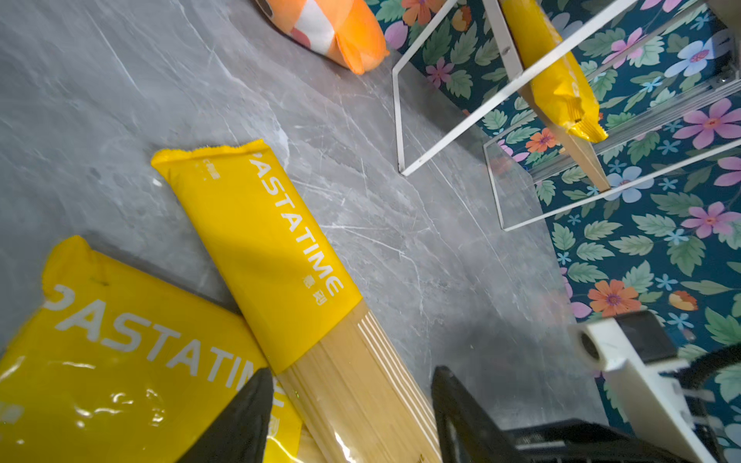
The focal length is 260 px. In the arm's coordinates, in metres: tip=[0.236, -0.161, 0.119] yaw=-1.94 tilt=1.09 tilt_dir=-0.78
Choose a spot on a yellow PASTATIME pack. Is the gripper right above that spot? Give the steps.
Yellow PASTATIME pack: pixel (289, 282)
Spot straight below the gripper: (253, 382)
Gap right in the picture ≈ 0.005 m
Gap up in the picture ≈ 0.057 m
Picture right, in the arm's axes = (cos(yaw), sin(yaw)) = (cos(-1.94), sin(-1.94)) = (-0.361, -0.933)
Picture up, in the arm's axes = (-sin(yaw), cos(yaw)) = (0.933, -0.361)
Move = gap right × picture right + gap up × picture up = 0.005 × (-0.361, -0.933) + 0.057 × (0.933, -0.361) = (0.051, -0.025) m
Target = tip + move = (0.236, -0.161) + (0.051, -0.025) = (0.287, -0.186) m
Length of the move = √(0.051² + (-0.025)²) = 0.057 m
Lined up (within 0.02 m)? 0.057 ≥ 0.02, so no
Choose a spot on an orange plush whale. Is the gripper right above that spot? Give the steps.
Orange plush whale: pixel (335, 27)
Spot straight below the gripper: (253, 382)
Gap right in the picture ≈ 0.014 m
Gap up in the picture ≈ 0.319 m
Picture right, in the arm's axes = (cos(yaw), sin(yaw)) = (cos(-1.94), sin(-1.94)) = (-0.361, -0.933)
Picture up, in the arm's axes = (-sin(yaw), cos(yaw)) = (0.933, -0.361)
Move = gap right × picture right + gap up × picture up = 0.014 × (-0.361, -0.933) + 0.319 × (0.933, -0.361) = (0.293, -0.128) m
Target = tip + move = (0.236, -0.161) + (0.293, -0.128) = (0.529, -0.289) m
Length of the move = √(0.293² + (-0.128)²) = 0.320 m
Lined up (within 0.02 m)? 0.320 ≥ 0.02, so no
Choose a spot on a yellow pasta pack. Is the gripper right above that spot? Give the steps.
Yellow pasta pack: pixel (562, 90)
Spot straight below the gripper: (253, 382)
Gap right in the picture ≈ 0.160 m
Gap up in the picture ≈ 0.199 m
Picture right, in the arm's axes = (cos(yaw), sin(yaw)) = (cos(-1.94), sin(-1.94)) = (-0.361, -0.933)
Picture up, in the arm's axes = (-sin(yaw), cos(yaw)) = (0.933, -0.361)
Move = gap right × picture right + gap up × picture up = 0.160 × (-0.361, -0.933) + 0.199 × (0.933, -0.361) = (0.128, -0.221) m
Target = tip + move = (0.236, -0.161) + (0.128, -0.221) = (0.364, -0.382) m
Length of the move = √(0.128² + (-0.221)²) = 0.255 m
Lined up (within 0.02 m)? 0.255 ≥ 0.02, so no
